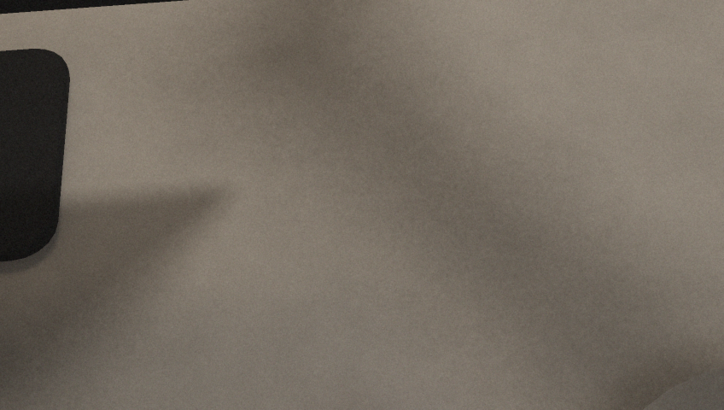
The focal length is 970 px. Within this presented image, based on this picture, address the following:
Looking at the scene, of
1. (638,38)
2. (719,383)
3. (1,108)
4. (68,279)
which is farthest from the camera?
(638,38)

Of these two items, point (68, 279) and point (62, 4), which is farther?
point (68, 279)

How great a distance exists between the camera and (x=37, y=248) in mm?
580

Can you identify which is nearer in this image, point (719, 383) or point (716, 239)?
point (719, 383)

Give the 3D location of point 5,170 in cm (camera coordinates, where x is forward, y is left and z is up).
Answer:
(60.6, 22.3, 2.2)

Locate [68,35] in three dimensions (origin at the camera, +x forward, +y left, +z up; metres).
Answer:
(0.689, 0.209, 0.121)

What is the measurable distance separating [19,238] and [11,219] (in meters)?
0.016

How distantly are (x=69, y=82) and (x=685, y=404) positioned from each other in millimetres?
441

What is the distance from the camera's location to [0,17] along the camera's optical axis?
699mm

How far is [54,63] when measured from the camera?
0.659m

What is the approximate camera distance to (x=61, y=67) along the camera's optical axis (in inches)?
25.88

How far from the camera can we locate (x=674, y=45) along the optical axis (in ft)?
2.252

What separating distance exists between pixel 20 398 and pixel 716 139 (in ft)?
1.506

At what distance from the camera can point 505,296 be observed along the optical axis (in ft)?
1.862

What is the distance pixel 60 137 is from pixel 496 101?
11.36 inches

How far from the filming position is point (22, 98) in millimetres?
641

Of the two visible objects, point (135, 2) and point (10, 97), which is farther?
point (10, 97)

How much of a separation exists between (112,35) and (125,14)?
0.023m

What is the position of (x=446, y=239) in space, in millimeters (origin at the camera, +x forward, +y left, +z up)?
(590, -52, -21)

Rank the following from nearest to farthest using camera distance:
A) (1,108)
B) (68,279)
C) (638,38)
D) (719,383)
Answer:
1. (719,383)
2. (68,279)
3. (1,108)
4. (638,38)

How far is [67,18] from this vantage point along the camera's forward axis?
699mm

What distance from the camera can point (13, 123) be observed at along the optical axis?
2.062 feet

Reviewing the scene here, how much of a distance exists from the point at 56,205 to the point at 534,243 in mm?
294
